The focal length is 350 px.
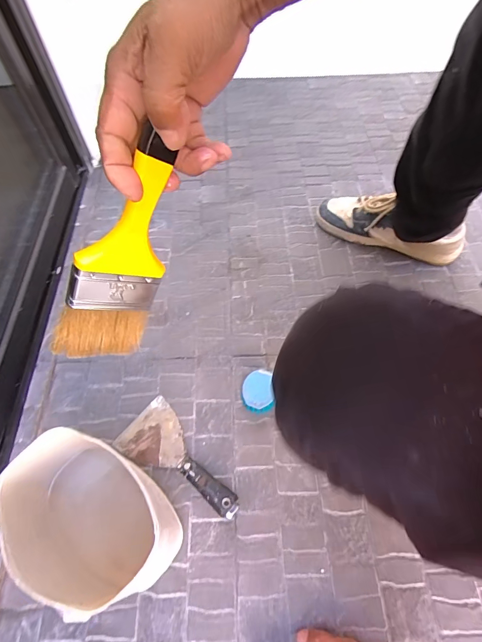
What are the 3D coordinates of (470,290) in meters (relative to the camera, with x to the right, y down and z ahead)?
(0.442, -0.059, 0.674)

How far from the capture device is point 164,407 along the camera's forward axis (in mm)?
566

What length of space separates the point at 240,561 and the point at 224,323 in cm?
36.3

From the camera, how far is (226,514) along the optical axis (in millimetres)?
476

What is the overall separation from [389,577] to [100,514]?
384 mm

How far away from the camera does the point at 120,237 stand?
0.875 feet

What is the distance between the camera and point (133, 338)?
0.335 metres

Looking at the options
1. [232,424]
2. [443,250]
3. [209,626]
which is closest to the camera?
[209,626]

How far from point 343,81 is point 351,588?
1242 mm

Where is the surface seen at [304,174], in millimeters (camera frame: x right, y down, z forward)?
(153, -353, 846)

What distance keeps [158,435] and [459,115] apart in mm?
547

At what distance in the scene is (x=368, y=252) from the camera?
2.377ft

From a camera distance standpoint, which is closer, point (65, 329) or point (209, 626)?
point (65, 329)

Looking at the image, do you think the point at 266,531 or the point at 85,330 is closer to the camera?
the point at 85,330

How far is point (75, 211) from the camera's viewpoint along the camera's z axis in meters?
0.788

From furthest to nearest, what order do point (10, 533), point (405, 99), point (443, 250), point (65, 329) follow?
point (405, 99) → point (443, 250) → point (10, 533) → point (65, 329)

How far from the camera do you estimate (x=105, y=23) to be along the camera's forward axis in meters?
0.837

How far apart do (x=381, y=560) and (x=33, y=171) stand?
1.027 metres

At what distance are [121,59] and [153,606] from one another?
0.570m

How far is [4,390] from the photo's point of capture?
1.800 ft

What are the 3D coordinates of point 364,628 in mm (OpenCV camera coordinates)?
(151, 376, 427)

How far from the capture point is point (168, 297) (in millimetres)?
675

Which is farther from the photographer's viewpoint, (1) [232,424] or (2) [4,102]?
(2) [4,102]
